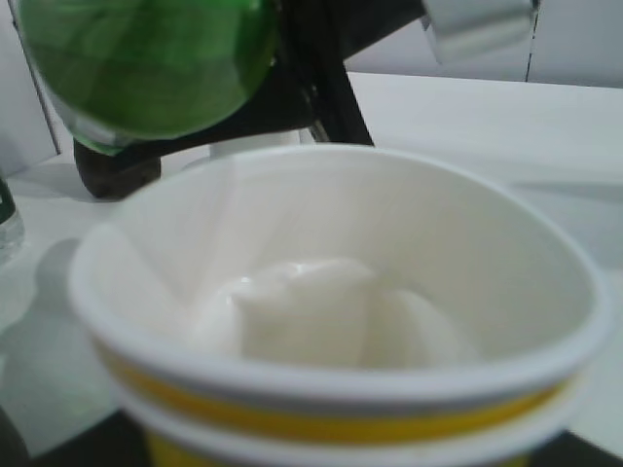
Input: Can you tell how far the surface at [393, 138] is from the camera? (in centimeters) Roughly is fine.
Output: Somewhere near 45 cm.
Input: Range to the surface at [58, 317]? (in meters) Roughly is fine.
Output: 0.25 m or so.
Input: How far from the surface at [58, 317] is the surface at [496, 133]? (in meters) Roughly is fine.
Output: About 0.39 m, straight-line.
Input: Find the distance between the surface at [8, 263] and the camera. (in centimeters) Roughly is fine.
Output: The surface at [8, 263] sits about 30 cm away.
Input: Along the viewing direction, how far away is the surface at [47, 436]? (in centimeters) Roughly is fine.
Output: Its depth is about 19 cm.
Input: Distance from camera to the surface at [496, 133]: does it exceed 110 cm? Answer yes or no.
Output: No
